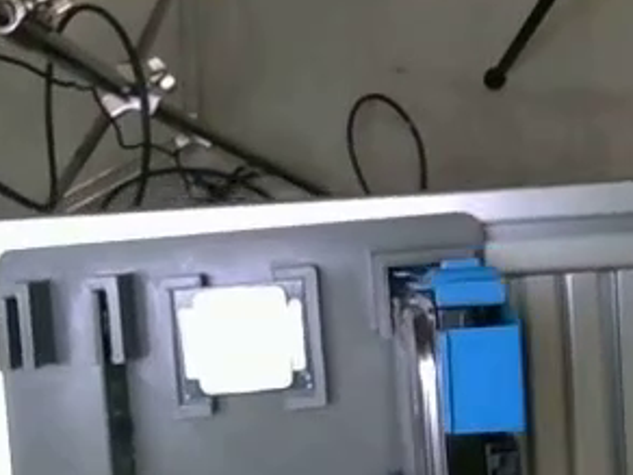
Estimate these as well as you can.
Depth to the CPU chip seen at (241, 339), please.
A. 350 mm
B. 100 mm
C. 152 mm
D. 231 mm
A.
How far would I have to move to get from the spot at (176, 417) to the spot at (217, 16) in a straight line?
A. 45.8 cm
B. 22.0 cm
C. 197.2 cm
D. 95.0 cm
D.
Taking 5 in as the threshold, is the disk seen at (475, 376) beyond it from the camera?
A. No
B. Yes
B.
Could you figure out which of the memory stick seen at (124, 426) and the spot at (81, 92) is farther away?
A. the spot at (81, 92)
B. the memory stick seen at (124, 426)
A.
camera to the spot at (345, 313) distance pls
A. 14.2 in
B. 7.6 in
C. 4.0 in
A.
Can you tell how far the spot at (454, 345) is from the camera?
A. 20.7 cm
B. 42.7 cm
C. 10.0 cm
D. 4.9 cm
A.
